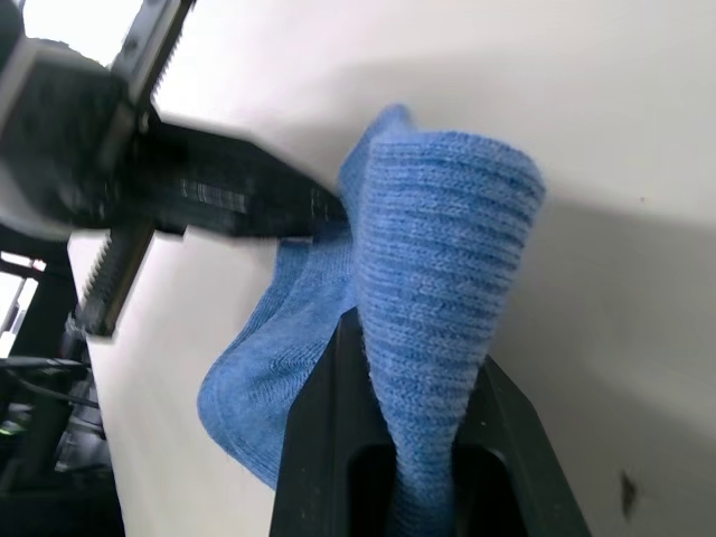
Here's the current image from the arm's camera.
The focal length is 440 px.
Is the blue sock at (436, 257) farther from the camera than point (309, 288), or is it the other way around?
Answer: Point (309, 288)
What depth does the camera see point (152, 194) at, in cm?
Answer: Around 13.0 cm
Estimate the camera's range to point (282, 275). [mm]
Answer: Around 151 mm
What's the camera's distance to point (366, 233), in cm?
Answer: Around 6.4 cm
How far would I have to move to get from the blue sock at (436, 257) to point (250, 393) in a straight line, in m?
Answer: Around 0.072 m
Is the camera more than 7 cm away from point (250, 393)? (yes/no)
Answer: Yes
